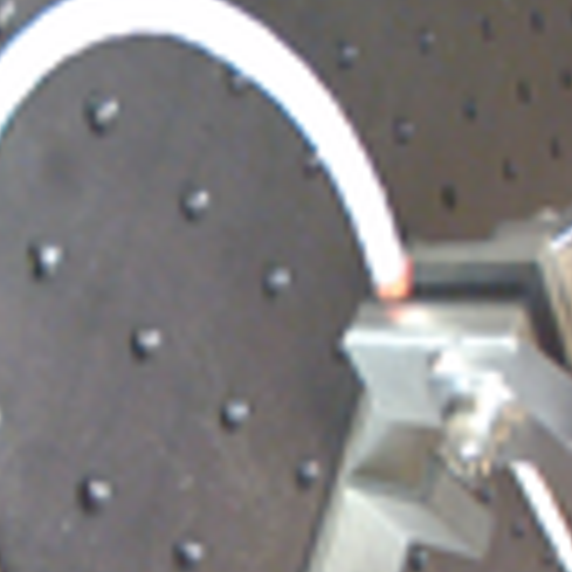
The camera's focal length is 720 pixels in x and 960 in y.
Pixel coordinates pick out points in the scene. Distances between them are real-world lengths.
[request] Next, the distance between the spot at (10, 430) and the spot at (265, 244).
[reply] 6.3 cm.
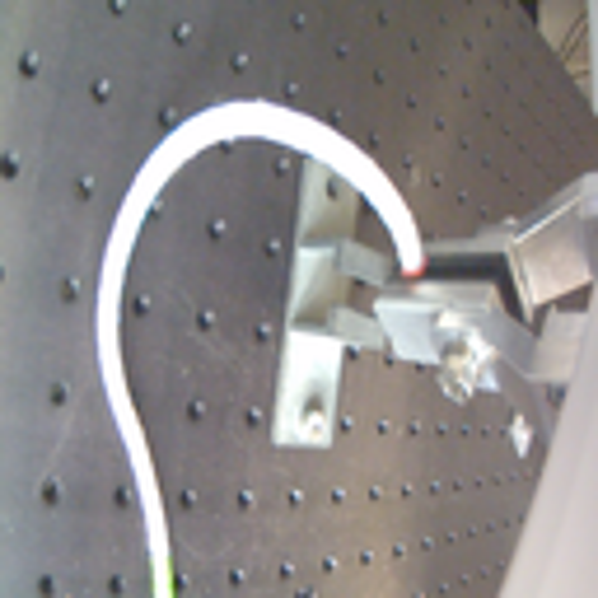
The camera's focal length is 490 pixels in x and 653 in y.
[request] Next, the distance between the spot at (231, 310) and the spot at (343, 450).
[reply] 7.2 cm.
